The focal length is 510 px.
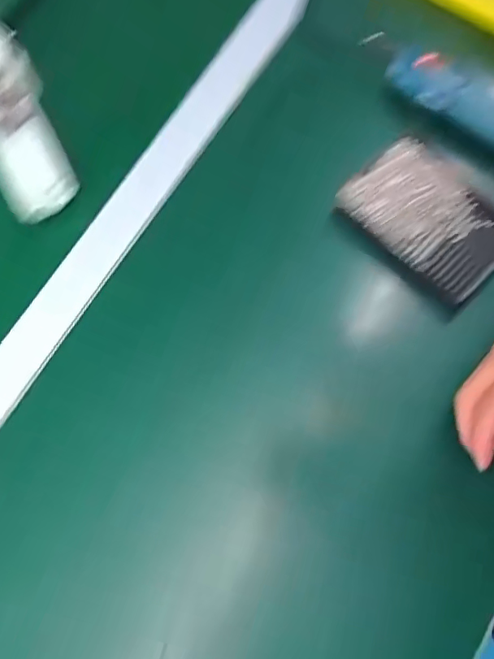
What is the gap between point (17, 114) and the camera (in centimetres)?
47.1

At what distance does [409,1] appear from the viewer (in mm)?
497

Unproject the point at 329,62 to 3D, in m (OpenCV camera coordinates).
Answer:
(0.079, -0.245, 0.485)

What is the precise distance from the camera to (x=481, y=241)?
423mm

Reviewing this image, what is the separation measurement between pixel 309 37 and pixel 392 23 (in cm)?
8.3

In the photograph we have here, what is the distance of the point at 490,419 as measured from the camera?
0.328 metres

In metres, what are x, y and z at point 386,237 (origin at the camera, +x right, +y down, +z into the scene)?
(0.120, -0.076, 0.427)

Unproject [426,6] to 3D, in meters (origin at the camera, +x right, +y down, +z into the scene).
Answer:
(0.175, -0.306, 0.497)

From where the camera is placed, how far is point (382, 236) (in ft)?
1.400

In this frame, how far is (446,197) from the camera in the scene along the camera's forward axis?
1.417 feet

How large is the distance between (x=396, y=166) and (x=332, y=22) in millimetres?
140

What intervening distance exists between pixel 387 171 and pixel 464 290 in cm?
12.0

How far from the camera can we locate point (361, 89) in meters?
0.510

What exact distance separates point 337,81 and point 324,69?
0.018 m

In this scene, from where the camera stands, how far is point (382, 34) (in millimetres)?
474

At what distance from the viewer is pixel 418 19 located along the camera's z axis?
489 millimetres

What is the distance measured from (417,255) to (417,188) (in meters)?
0.058

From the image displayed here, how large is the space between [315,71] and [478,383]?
33.2 cm
